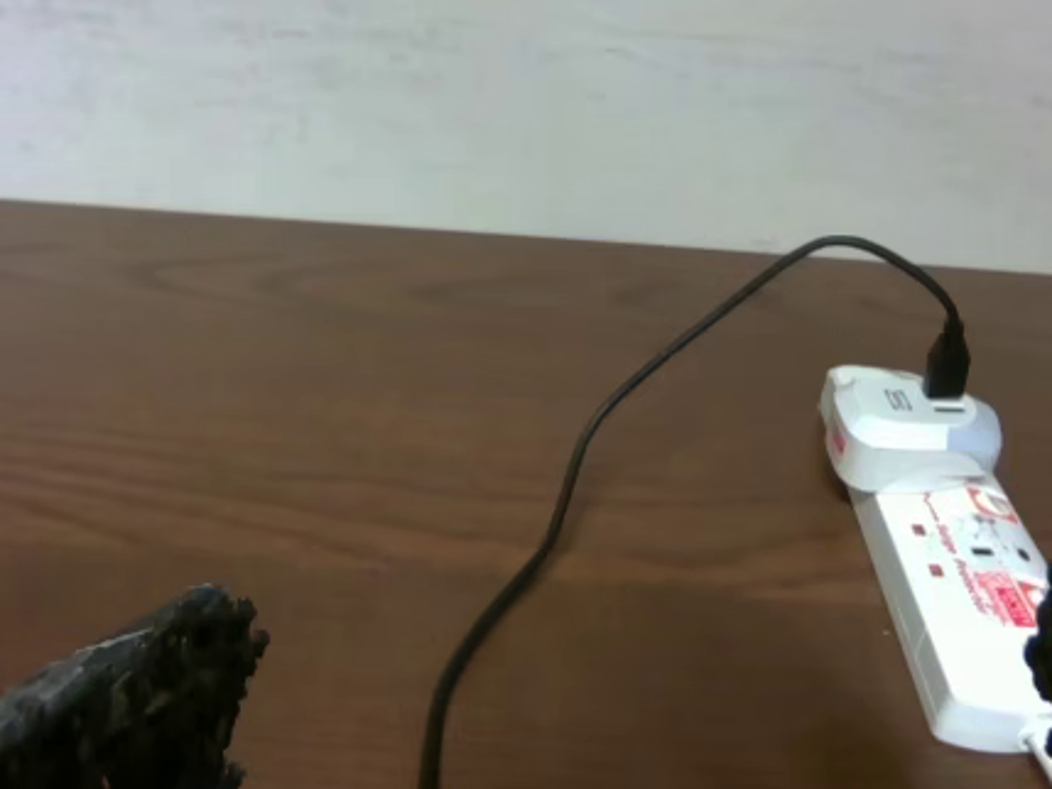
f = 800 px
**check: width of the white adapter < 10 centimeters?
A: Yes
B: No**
A

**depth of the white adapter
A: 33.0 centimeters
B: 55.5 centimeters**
A

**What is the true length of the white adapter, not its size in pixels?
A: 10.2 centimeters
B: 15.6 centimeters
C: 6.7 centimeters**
B

